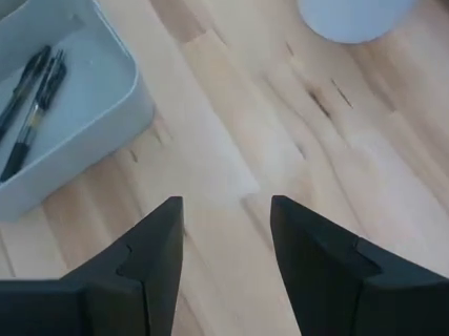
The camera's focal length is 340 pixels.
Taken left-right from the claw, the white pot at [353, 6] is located eleven centimetres to the right.
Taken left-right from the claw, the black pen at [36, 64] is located sixteen centimetres to the left.
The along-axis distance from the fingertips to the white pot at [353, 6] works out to eighteen centimetres.
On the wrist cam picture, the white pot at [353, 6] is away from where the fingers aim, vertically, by seven centimetres up.
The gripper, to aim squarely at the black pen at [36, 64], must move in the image up.
